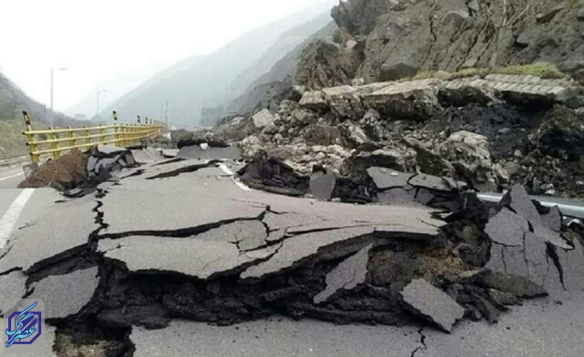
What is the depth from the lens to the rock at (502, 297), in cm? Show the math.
Edge pixels: (487, 291), (518, 300)
Real size parallel to the image plane ≈ 31.0 cm
Apparent size = √((518 - 487)² + (300 - 291)²) = 32 px
Focal length ≈ 390 px
Depth = focal length · real size / apparent size = 390 · 31.0 / 32 = 377.8 cm
